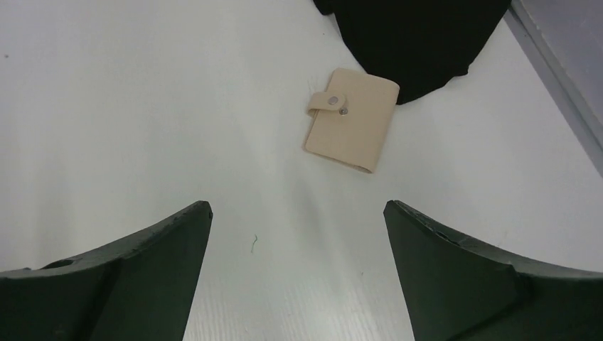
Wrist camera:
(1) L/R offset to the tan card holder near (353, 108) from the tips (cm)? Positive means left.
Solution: -5.8
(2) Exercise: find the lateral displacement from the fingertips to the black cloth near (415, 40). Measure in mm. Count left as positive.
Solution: -137
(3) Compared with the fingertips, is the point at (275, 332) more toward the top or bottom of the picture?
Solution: bottom
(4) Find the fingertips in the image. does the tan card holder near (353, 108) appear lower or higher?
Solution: higher
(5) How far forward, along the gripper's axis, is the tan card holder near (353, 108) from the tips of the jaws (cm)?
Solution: 17.5
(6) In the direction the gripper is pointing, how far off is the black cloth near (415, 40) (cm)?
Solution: 26.3
